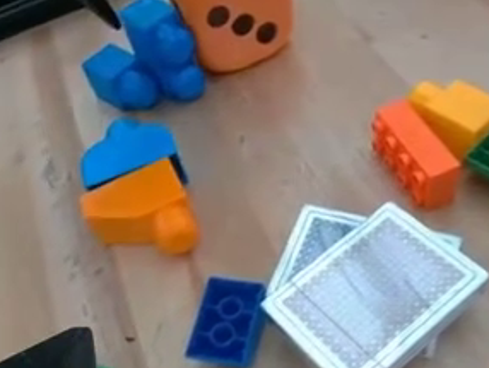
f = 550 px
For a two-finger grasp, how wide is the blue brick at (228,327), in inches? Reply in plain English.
A gripper closing on the blue brick at (228,327) needs an opening of about 1.4 inches.
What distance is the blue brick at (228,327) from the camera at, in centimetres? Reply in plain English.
The blue brick at (228,327) lies at roughly 29.1 centimetres from the camera.
